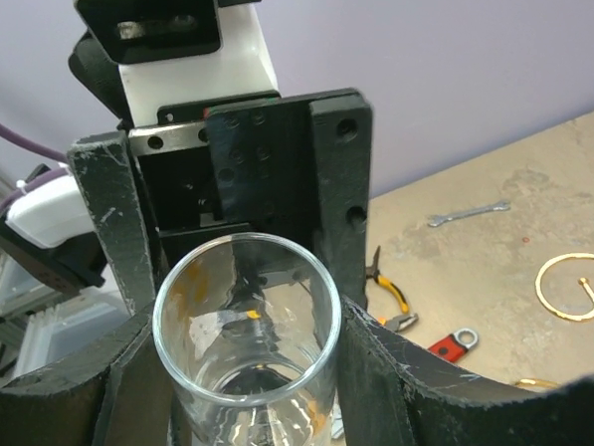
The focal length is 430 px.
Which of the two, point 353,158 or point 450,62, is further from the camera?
point 450,62

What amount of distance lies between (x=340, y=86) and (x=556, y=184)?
1.321 ft

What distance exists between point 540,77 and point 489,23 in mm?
160

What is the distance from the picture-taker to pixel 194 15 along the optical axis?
0.139 meters

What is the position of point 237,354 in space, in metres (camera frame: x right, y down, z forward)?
(-0.021, 0.046, 0.150)

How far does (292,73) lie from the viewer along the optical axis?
691mm

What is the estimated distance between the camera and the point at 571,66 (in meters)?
0.780

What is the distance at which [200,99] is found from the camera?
170 mm

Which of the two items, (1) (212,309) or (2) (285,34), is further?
(2) (285,34)

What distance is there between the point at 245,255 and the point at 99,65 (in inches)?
5.77

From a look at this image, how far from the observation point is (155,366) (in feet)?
0.336

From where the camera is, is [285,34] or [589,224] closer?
[285,34]

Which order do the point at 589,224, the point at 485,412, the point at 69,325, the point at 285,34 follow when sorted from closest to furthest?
the point at 485,412
the point at 285,34
the point at 589,224
the point at 69,325

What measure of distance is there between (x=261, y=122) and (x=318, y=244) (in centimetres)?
5.3

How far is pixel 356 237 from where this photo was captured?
6.49 inches

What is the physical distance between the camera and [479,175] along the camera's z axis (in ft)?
2.724

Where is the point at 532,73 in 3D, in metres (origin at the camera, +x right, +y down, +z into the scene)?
(0.404, -0.258, 0.775)

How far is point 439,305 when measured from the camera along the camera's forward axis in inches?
27.15

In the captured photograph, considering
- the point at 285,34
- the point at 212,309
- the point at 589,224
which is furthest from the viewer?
the point at 589,224

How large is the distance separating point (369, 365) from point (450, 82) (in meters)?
0.750

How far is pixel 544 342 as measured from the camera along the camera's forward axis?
605mm

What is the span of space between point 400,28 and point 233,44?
1.947ft

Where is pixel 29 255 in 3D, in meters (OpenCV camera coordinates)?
(-0.276, 0.033, 0.422)
